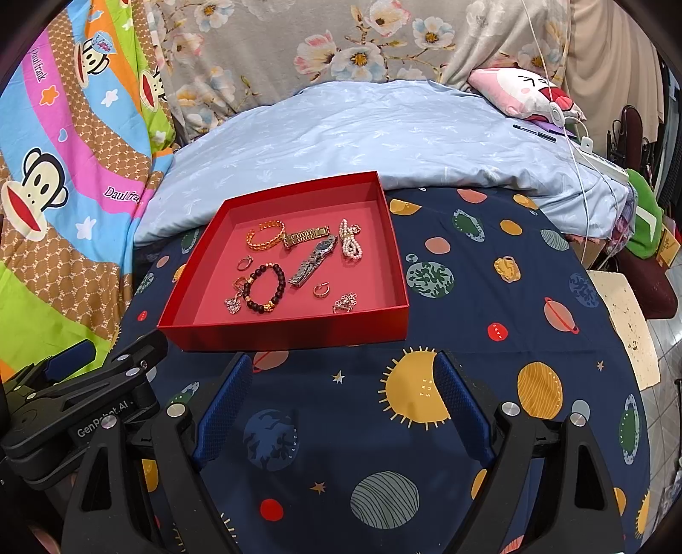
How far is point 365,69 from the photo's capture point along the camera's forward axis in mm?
793

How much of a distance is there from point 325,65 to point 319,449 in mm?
1171

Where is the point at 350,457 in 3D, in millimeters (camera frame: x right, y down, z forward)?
(6, 127, 169)

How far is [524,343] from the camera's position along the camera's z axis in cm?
19.8

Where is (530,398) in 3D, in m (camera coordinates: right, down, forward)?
(0.156, 0.093, 0.165)

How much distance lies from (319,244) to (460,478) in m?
0.287

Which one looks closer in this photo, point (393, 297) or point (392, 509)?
point (392, 509)

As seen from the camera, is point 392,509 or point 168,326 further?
point 168,326

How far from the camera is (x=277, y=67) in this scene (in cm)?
76.3

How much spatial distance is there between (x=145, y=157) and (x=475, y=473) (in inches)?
36.04

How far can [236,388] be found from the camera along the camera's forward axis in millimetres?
86

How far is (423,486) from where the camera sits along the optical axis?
144mm

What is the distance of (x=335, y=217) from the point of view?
365 millimetres

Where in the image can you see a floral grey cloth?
[298,38]

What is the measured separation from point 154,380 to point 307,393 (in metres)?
0.189

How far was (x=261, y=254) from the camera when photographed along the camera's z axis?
0.339m

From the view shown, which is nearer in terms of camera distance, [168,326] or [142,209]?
[168,326]

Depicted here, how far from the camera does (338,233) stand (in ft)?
1.112
